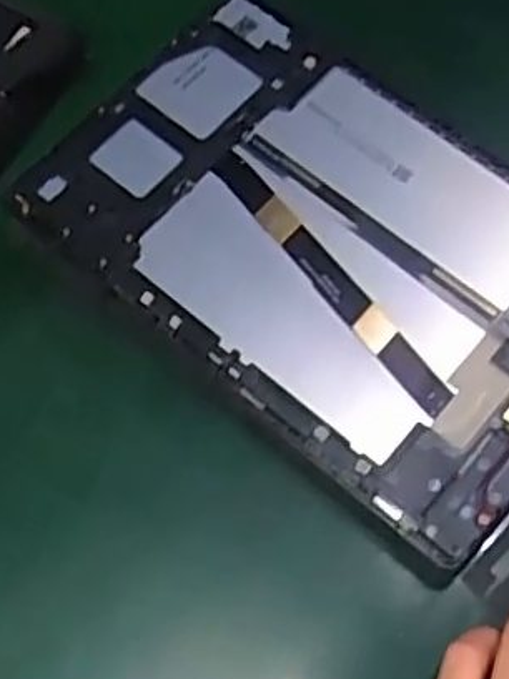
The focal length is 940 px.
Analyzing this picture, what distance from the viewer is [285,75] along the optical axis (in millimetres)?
416

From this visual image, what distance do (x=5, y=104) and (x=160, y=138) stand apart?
77 mm

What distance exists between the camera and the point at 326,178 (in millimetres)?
395

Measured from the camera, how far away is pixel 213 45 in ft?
1.412

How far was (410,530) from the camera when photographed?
34.1cm

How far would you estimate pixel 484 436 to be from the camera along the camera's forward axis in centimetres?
34.6

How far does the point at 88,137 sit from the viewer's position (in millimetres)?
418

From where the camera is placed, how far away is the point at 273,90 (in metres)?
0.418

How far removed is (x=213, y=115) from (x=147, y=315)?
0.099 metres

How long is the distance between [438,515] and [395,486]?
0.062 ft

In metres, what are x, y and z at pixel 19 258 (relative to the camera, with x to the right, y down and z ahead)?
(-0.099, -0.034, 0.403)

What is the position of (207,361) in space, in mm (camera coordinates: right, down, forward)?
(-18, 9, 368)

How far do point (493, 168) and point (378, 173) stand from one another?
4.8 centimetres

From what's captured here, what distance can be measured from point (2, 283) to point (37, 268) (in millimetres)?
16

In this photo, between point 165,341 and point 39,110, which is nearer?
point 165,341

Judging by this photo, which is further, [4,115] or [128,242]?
[4,115]

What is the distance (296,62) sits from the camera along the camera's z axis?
0.418m

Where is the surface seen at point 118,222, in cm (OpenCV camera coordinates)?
(-5.6, -4.9, 39.7)

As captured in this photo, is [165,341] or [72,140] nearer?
[165,341]

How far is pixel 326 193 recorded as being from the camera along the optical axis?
0.392 metres

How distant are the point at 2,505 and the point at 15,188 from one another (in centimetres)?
13.1
